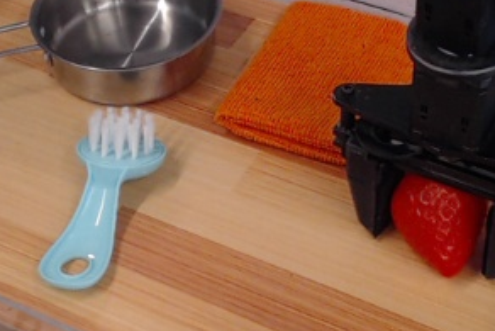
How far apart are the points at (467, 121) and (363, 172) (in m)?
0.059
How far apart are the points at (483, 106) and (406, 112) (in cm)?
4.4
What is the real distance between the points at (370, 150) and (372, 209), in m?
0.032
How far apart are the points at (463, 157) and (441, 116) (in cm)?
1.9
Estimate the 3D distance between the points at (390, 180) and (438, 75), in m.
0.088
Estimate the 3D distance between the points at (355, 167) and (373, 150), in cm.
1.1
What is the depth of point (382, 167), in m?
0.422
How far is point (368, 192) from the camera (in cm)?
43.3
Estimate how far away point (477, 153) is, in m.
0.391
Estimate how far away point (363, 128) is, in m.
0.423
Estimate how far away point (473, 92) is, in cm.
37.0
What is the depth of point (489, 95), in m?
0.376
